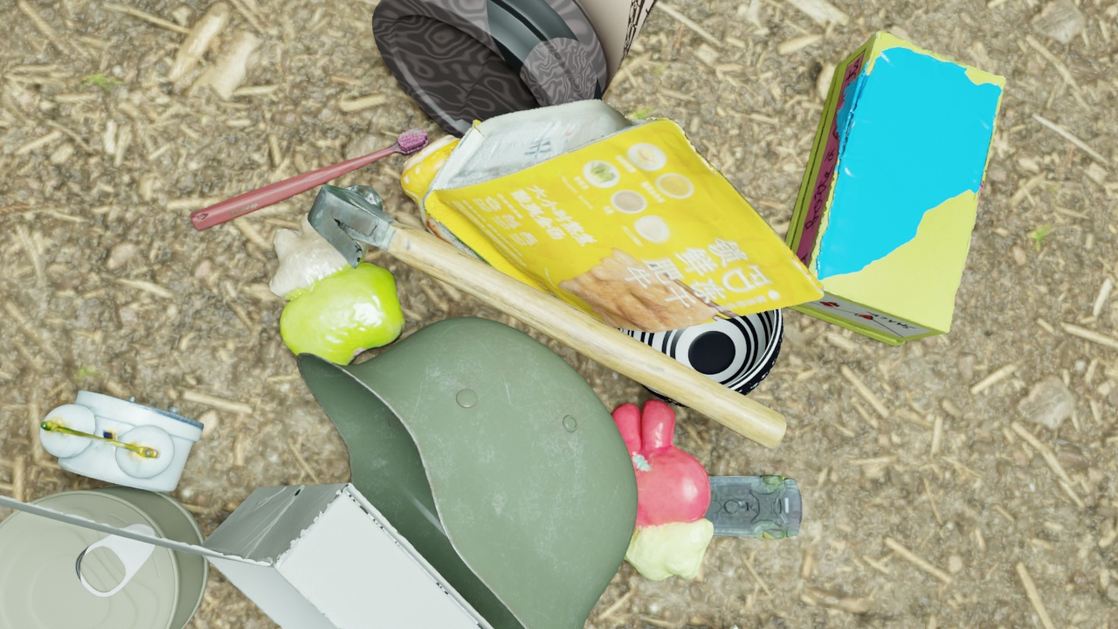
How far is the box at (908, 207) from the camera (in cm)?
64.1
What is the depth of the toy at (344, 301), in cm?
59.7
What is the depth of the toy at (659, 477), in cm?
59.4
